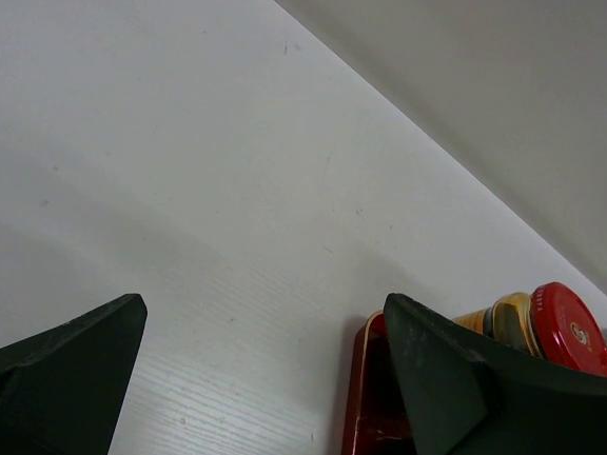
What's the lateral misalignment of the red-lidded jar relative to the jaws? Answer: right by 0.152 m
